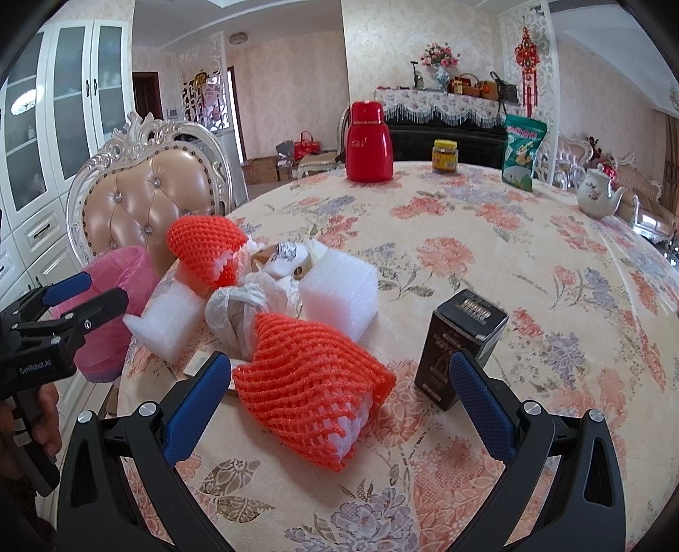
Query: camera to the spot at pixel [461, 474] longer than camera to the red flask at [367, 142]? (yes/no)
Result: No.
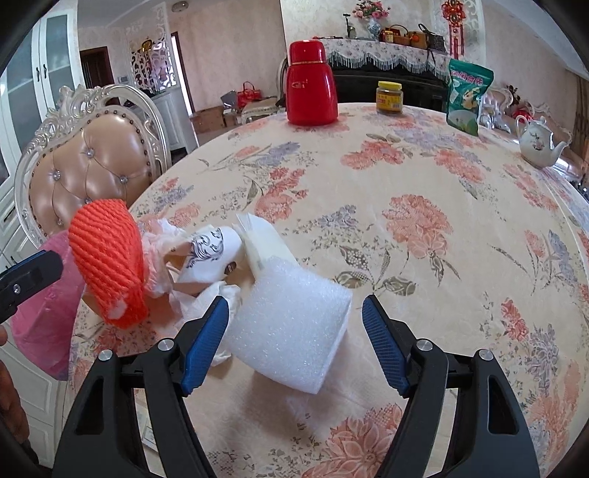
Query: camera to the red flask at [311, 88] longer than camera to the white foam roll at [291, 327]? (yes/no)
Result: Yes.
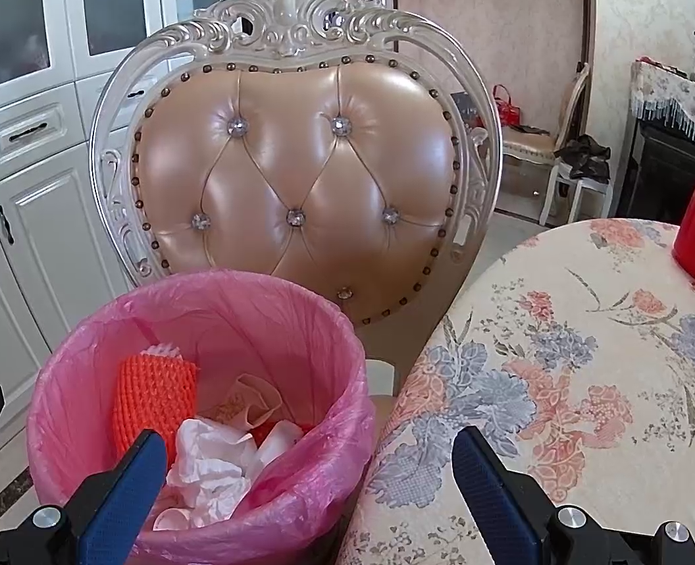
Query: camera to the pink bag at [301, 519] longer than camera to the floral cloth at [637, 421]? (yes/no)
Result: No.
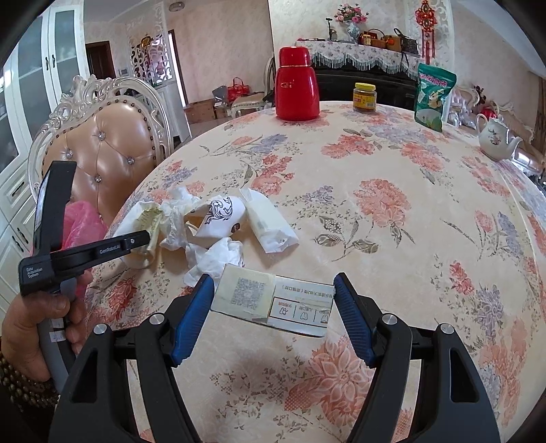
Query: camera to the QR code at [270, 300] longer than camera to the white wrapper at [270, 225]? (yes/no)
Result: No.
